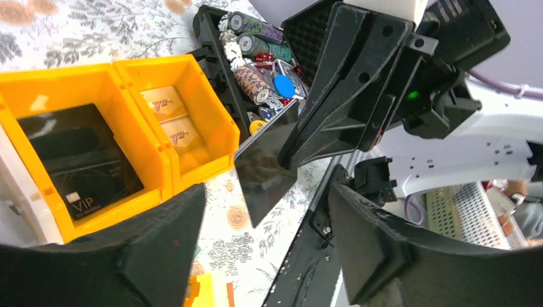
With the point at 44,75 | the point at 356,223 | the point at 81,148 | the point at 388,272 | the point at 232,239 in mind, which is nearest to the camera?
the point at 388,272

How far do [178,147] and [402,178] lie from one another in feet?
1.228

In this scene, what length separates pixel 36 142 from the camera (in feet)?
1.012

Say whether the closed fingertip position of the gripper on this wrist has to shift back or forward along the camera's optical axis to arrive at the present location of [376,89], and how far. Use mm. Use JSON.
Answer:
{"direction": "forward", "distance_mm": 54}

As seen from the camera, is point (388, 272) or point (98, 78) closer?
point (388, 272)

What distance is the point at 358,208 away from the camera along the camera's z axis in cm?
10.6

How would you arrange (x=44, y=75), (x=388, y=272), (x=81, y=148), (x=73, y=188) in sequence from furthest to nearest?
(x=81, y=148)
(x=73, y=188)
(x=44, y=75)
(x=388, y=272)

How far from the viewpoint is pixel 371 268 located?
91 mm

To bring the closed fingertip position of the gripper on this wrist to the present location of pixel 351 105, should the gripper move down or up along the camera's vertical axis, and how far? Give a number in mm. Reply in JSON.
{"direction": "up", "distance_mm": 58}

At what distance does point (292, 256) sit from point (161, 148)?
293mm

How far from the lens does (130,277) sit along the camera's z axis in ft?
0.231

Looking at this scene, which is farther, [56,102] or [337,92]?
[56,102]

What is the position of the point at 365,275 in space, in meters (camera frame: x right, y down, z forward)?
(0.033, 0.042, 0.096)

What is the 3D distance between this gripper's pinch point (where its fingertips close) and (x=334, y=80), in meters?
0.097

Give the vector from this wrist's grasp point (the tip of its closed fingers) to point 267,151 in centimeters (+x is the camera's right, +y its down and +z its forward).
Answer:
(-0.1, -2.2, 3.1)

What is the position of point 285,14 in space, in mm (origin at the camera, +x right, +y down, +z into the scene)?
(33, -378, 728)

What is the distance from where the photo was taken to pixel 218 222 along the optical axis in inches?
16.46

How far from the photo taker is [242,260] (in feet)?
1.368

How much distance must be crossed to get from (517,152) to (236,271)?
0.454 metres

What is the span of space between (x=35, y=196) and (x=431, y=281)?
0.976 feet

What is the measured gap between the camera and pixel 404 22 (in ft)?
0.582

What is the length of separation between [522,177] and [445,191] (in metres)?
0.496

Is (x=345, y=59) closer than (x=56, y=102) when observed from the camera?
Yes

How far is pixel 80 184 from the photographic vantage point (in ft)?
1.047

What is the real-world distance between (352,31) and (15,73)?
0.310 meters

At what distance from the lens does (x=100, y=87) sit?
341mm

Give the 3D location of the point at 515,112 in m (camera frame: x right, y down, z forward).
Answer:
(0.274, -0.050, 0.307)
